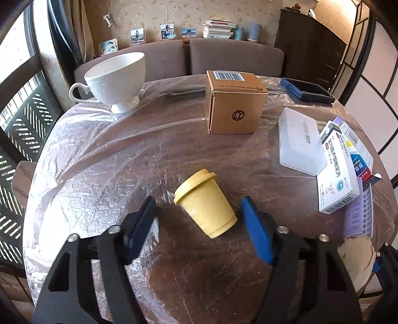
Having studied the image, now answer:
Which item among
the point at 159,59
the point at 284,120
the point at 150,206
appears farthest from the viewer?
the point at 159,59

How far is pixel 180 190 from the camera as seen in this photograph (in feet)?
0.321

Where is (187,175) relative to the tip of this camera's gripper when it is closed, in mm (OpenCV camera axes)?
(-9, -24, 5)

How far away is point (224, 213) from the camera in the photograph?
95 mm

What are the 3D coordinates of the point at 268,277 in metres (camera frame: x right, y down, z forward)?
(0.056, 0.089, 0.085)

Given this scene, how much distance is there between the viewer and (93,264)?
84mm

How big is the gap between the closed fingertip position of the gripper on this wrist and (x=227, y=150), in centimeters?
6.1

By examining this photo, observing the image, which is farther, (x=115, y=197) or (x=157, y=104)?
(x=157, y=104)

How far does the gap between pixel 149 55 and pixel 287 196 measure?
122.1 centimetres

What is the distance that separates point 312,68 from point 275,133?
166.9cm

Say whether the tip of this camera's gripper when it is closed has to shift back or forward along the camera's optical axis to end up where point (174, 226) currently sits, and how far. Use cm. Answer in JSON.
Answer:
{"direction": "back", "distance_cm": 2.1}

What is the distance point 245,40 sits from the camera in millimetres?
1110

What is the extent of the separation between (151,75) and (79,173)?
1151mm

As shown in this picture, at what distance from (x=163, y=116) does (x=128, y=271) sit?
16.9cm

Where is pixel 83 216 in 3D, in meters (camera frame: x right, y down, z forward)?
(-0.107, 0.050, 0.106)

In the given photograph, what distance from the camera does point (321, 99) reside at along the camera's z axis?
23.1 cm

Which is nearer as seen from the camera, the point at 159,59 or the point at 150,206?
the point at 150,206

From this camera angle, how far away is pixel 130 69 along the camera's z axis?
0.438 ft

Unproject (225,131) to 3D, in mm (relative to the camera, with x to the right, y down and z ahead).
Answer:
(31, -34, 161)

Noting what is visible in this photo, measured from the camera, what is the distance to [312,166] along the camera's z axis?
12.9 cm

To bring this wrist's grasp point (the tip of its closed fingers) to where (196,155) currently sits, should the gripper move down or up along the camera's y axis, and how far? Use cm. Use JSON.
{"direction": "up", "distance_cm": 4.2}

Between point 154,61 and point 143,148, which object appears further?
point 154,61

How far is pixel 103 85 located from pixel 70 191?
12.2 centimetres

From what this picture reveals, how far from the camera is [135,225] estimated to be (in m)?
0.077

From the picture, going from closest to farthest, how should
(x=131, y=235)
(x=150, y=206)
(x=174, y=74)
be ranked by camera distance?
(x=131, y=235), (x=150, y=206), (x=174, y=74)

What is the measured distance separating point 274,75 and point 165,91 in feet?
4.965

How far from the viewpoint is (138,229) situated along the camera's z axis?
76mm
